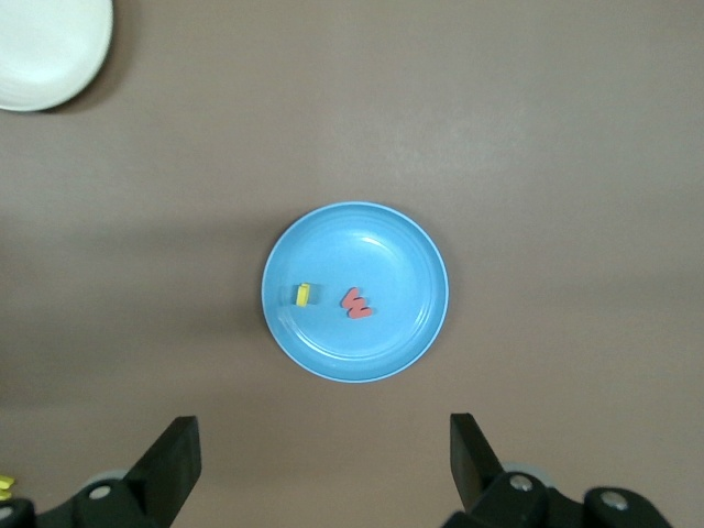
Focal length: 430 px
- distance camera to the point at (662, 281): 47 centimeters
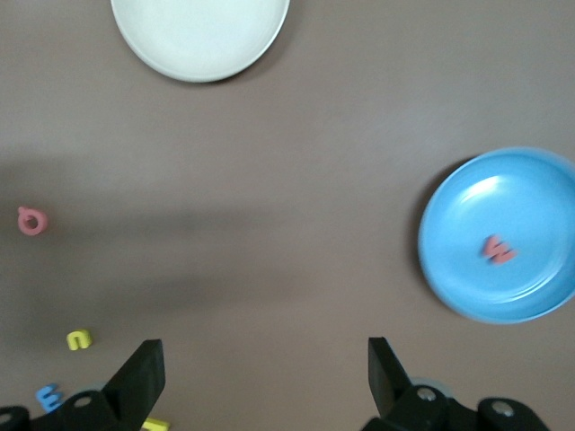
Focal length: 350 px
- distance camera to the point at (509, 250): 40 centimeters
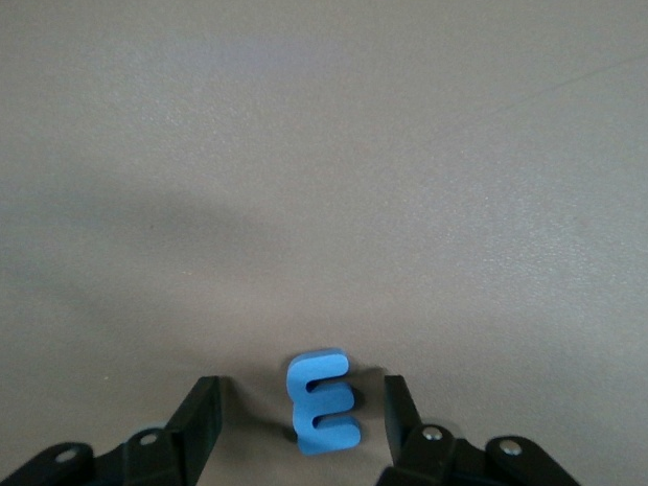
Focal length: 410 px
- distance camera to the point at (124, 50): 16 centimeters
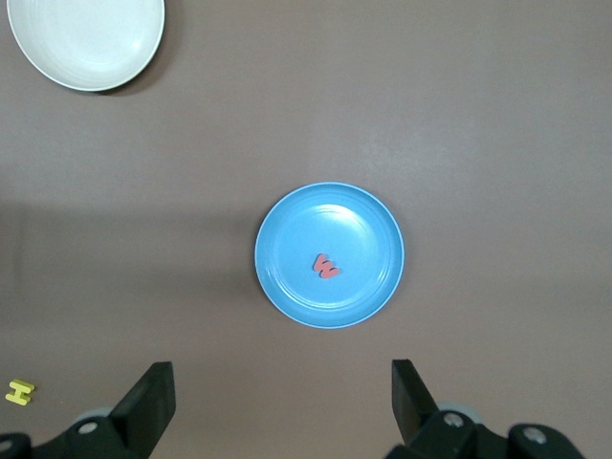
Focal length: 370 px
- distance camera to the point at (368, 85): 49 centimeters
